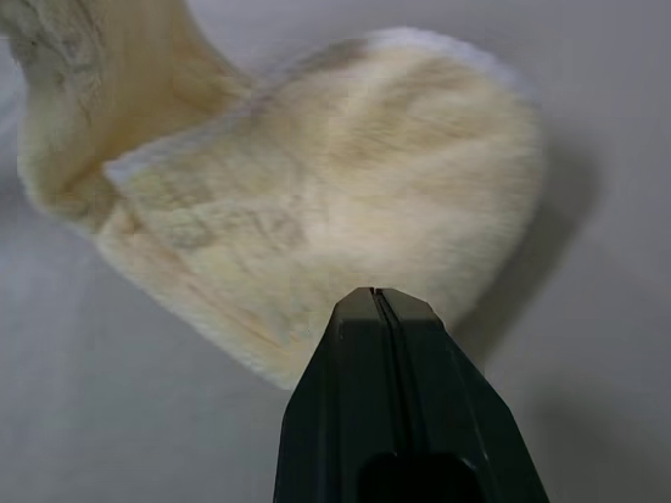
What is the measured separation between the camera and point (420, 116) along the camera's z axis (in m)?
0.14

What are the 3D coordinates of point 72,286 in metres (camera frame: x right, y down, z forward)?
(-0.110, 0.015, 0.197)

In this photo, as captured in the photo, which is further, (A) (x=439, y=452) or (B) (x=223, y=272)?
(B) (x=223, y=272)

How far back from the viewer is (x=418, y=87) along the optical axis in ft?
0.48

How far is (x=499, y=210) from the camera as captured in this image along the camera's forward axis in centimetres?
13.2

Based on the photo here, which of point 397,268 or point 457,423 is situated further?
point 397,268

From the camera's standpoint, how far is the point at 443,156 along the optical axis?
5.52 inches

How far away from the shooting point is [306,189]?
0.501 ft

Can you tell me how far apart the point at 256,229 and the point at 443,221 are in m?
0.06

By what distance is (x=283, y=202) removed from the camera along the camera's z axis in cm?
15.2

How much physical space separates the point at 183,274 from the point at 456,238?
85 mm

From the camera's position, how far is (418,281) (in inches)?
4.97

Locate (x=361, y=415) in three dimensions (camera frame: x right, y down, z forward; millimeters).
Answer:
(3, 21, 61)

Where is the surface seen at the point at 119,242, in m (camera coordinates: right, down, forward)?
(-0.076, -0.003, 0.166)

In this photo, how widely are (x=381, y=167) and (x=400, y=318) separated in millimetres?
80

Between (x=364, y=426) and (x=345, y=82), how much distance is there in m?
0.12

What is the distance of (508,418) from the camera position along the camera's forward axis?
0.06 metres

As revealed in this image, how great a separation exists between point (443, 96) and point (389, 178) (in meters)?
0.03

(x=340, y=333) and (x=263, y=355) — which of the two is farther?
(x=263, y=355)

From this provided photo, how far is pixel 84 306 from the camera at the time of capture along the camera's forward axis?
0.622 feet

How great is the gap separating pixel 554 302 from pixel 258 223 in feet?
0.30
